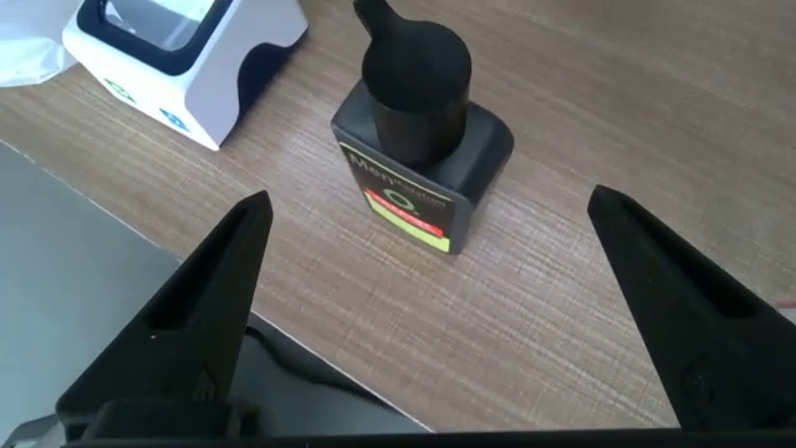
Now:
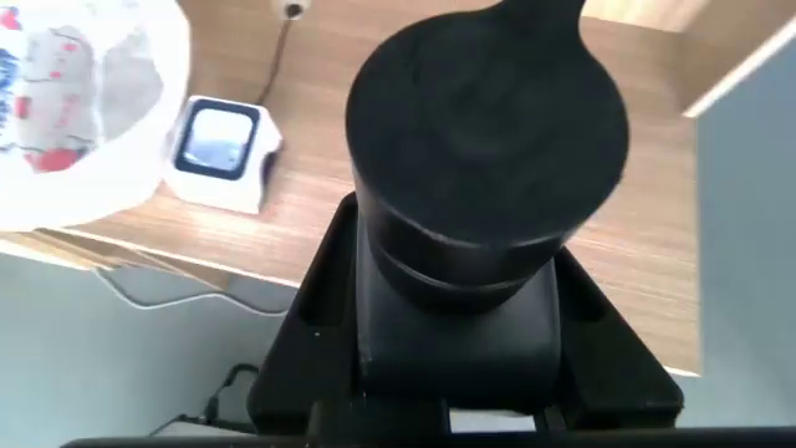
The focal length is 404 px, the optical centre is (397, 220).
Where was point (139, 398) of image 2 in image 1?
hidden
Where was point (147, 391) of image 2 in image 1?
hidden
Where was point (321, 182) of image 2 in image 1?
hidden
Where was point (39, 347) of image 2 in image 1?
[56, 248]
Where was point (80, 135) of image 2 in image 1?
out of view
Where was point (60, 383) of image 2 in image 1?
[63, 292]
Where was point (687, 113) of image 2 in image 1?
out of view
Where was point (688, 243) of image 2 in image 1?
out of view
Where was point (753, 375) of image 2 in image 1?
out of view
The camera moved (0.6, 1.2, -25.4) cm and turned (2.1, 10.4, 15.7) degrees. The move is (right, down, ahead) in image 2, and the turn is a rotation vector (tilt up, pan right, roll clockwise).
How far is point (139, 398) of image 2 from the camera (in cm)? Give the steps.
Match in image 1: hidden, so can't triangulate
Depth by eye ≈ 106.8 cm
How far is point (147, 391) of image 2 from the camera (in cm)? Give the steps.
Match in image 1: hidden, so can't triangulate
Depth by eye ≈ 107.3 cm
